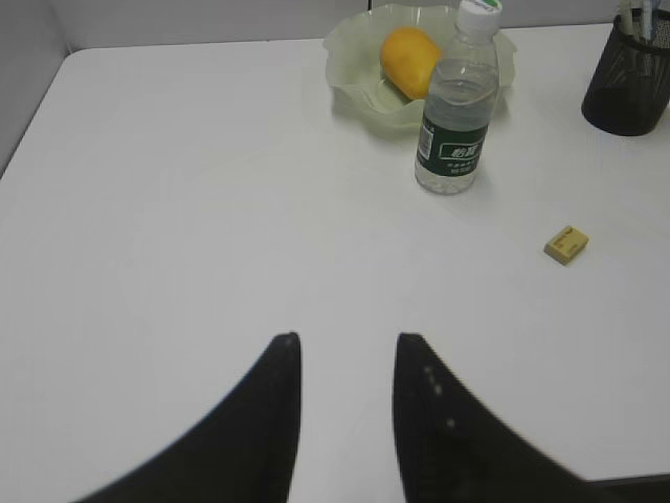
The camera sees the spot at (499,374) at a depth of 14.6 in.
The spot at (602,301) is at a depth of 16.2 in.
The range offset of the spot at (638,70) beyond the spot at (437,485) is 16.7 in.
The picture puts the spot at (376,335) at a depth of 15.4 in.
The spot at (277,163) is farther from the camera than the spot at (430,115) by 3.2 in.
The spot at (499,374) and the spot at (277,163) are 11.4 in apart.
